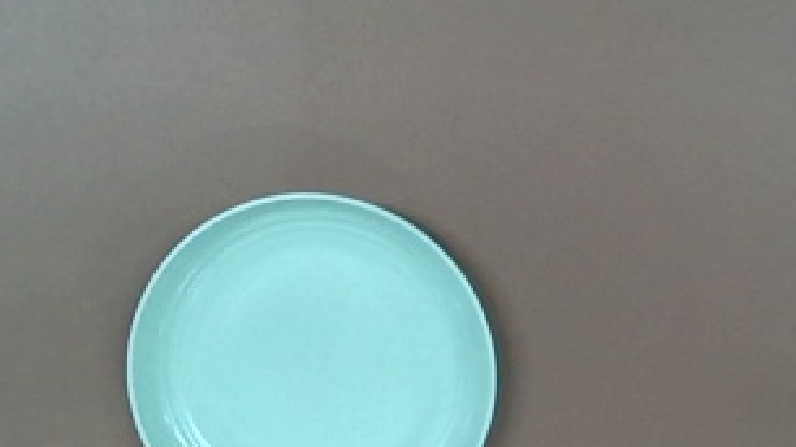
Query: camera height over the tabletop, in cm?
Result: The camera is at 55.2 cm.
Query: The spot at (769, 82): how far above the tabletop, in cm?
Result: Its height is 0.0 cm.
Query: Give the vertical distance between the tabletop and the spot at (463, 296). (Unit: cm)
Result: Its height is 2.0 cm.
